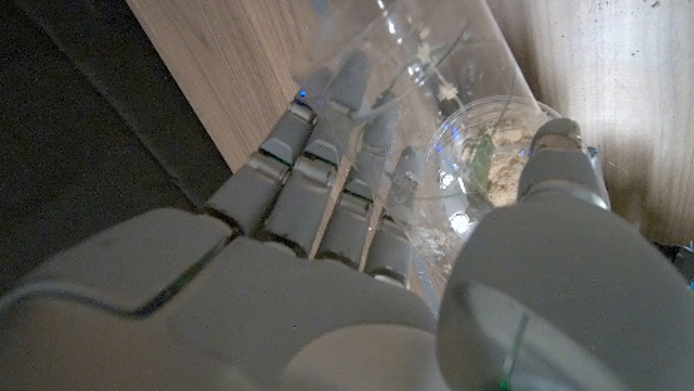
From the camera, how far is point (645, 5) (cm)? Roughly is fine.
It's 23 centimeters away.
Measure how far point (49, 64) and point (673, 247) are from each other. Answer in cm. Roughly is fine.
70 centimeters or so.
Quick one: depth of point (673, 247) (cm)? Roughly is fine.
Roughly 33 centimeters.
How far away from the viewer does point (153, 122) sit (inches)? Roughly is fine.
It's roughly 18 inches from the lens.
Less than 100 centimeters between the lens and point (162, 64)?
yes
